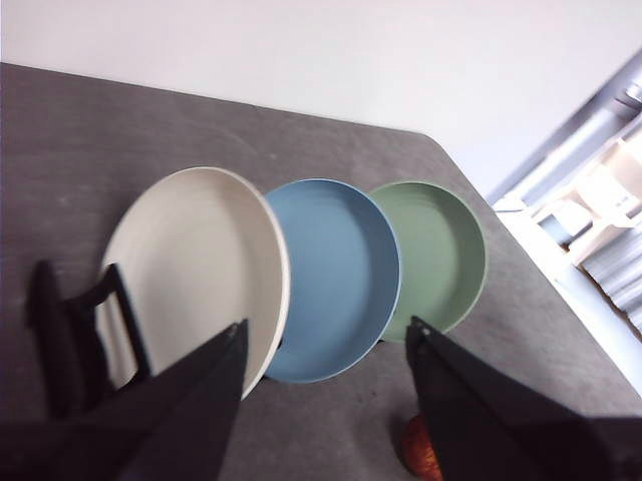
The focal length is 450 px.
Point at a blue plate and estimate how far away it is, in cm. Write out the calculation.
Location: (339, 237)
Opposite edges: (333, 180), (333, 375)
Apparent size = 375 − 180 = 195 px
Physical size ≈ 18.5 cm
Depth = focal length × physical size / apparent size = 450 × 18.5 / 195 = 42.7 cm
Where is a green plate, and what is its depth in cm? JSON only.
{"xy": [437, 230], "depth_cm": 55.3}
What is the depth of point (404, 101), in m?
0.988
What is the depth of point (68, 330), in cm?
37.4
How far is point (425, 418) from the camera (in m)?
0.117
